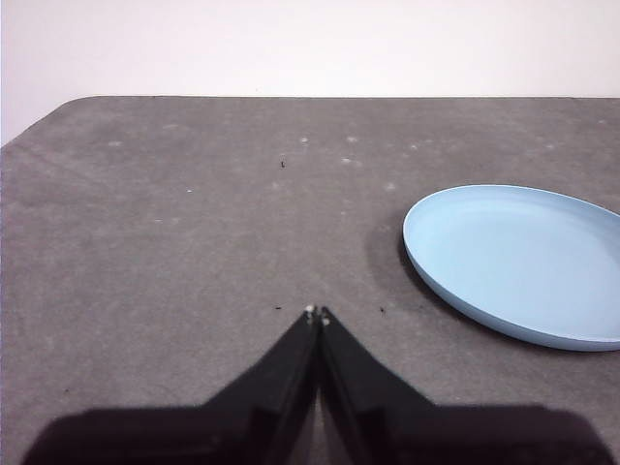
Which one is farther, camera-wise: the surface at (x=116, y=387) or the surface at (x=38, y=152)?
The surface at (x=38, y=152)
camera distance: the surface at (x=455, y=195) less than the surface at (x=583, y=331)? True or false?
False
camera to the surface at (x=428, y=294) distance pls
323 mm
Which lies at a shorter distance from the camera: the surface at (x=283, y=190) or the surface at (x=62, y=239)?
The surface at (x=62, y=239)
